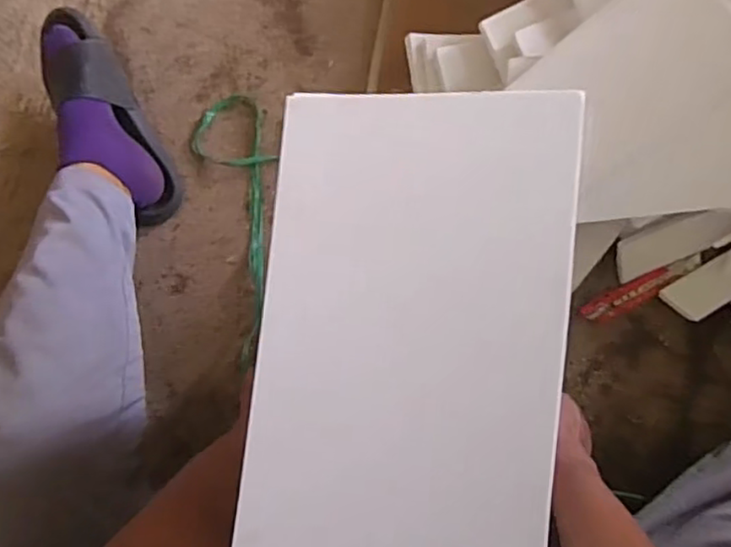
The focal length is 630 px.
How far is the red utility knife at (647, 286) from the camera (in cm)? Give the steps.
Opposite edges: (581, 317), (701, 262)
Physical size across the view ≈ 16.7 cm
Size in pixels = √((701 - 581)² + (317 - 262)²) = 132 px
Depth = focal length · physical size / size in pixels = 630 · 16.7 / 132 = 79.7 cm
